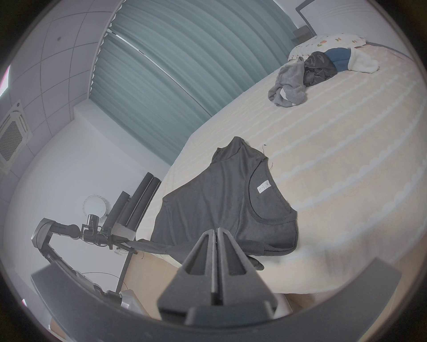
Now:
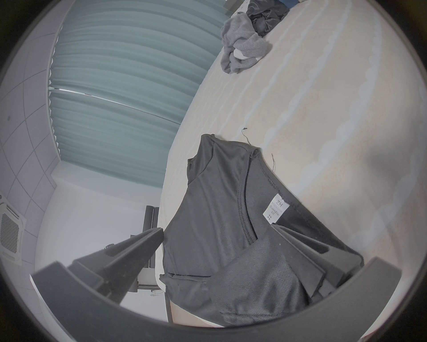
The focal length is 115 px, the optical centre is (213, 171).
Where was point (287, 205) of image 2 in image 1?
[270, 185]
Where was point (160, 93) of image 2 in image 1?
[206, 82]
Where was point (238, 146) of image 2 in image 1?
[257, 152]
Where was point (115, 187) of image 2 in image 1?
[128, 143]
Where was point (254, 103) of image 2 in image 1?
[276, 133]
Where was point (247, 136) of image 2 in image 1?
[264, 149]
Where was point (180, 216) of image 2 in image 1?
[192, 184]
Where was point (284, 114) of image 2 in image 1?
[287, 146]
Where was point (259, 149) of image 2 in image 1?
[267, 158]
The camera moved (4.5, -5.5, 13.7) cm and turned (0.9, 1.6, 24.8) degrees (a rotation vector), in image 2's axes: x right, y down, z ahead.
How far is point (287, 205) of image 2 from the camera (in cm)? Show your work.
Match in image 1: (270, 185)
Lens distortion: too large to triangulate
Depth by eye ≈ 10.5 cm
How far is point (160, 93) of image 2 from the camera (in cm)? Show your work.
Match in image 1: (206, 82)
Lens distortion: too large to triangulate
Depth by eye ≈ 122.9 cm
